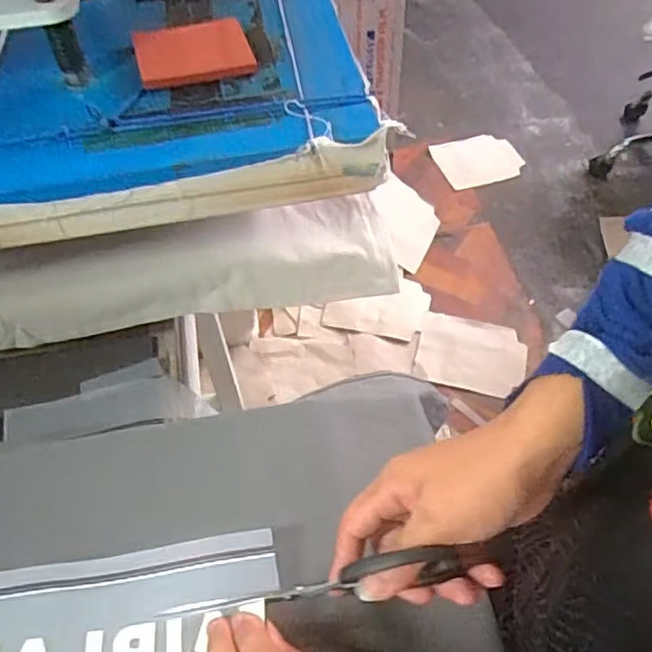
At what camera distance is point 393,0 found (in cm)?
167.1

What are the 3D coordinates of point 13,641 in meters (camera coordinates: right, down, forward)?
(-0.187, 0.189, 0.369)

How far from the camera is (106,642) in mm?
365

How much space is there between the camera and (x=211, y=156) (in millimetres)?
450

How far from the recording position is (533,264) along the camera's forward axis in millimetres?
1841

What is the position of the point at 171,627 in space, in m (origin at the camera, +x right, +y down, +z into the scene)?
(-0.092, 0.180, 0.366)

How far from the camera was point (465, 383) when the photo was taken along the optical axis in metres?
1.536

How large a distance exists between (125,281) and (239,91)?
0.618 ft

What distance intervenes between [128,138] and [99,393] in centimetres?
24.2

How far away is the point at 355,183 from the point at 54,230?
23.0cm

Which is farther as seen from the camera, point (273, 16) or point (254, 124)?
point (273, 16)

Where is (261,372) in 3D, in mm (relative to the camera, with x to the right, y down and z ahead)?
(-161, 117, 1556)

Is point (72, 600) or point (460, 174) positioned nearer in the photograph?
point (72, 600)

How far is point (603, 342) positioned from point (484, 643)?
0.632ft

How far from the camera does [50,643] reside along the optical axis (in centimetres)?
36.7

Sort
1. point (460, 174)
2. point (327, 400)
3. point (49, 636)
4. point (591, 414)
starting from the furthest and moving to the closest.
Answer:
point (460, 174), point (327, 400), point (49, 636), point (591, 414)

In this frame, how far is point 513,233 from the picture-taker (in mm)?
1930

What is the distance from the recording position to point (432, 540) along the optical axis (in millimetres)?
309

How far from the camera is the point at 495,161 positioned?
2.162m

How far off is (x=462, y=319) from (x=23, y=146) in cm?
132.8

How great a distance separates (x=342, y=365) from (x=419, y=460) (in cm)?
126.0

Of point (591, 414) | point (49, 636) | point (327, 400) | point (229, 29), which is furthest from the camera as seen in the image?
point (229, 29)

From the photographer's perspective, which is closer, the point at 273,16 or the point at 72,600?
the point at 72,600
